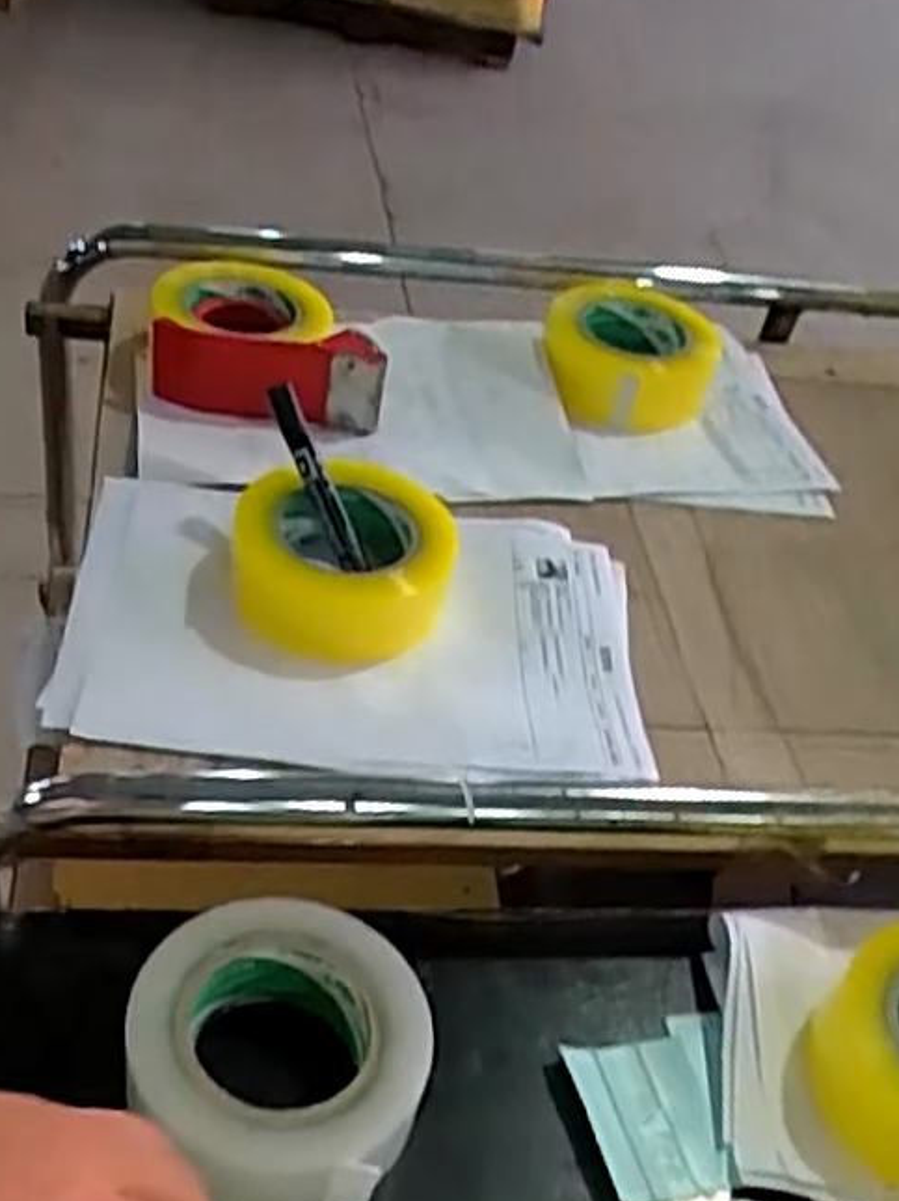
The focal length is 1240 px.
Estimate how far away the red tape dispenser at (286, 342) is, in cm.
79.8
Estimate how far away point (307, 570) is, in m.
0.648
